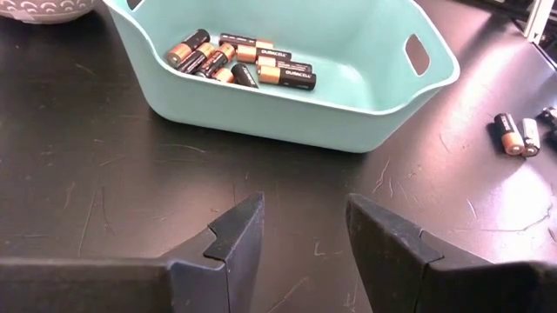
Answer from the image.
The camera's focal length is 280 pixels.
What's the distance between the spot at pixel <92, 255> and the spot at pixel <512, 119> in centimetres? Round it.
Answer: approx. 37 cm
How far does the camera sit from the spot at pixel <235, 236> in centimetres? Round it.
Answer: approx. 7 cm
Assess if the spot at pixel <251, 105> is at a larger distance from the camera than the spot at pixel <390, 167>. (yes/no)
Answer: no
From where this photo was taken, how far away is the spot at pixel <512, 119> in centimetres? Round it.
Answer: approx. 28 cm
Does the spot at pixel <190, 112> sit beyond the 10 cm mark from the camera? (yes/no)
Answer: yes
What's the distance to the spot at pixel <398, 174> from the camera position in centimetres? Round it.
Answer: approx. 22 cm
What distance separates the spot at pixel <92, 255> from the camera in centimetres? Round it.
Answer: approx. 16 cm
